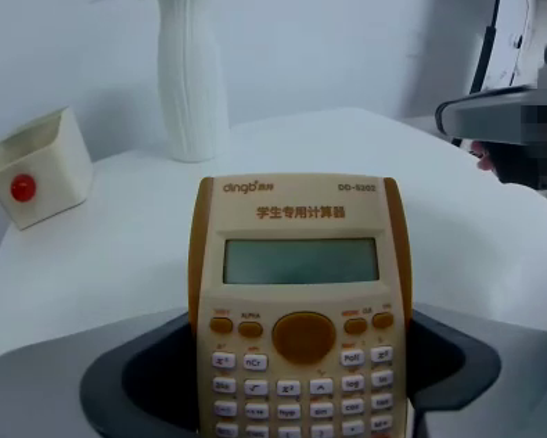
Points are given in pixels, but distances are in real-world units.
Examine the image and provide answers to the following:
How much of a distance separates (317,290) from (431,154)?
0.420 meters

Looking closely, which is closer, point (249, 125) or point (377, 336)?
point (377, 336)

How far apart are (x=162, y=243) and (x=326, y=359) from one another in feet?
0.565

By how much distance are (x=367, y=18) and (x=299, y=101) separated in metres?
0.396

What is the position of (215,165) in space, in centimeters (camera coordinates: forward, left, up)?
(28.3, 8.2, 7.3)

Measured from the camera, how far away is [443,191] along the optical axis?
0.800 feet

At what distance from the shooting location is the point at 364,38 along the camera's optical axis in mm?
518

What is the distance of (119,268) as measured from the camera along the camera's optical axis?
0.166 meters

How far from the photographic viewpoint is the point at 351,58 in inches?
21.76

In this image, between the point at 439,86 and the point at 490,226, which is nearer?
the point at 490,226

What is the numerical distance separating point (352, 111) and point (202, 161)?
45.2cm

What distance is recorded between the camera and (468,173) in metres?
0.280

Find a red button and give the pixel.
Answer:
(24, 189)

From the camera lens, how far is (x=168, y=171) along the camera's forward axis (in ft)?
0.897

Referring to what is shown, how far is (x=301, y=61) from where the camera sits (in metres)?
0.492

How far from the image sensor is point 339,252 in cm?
7.3

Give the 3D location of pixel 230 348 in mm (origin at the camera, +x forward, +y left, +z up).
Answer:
(69, 16, -46)

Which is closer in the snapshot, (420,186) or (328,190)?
(328,190)
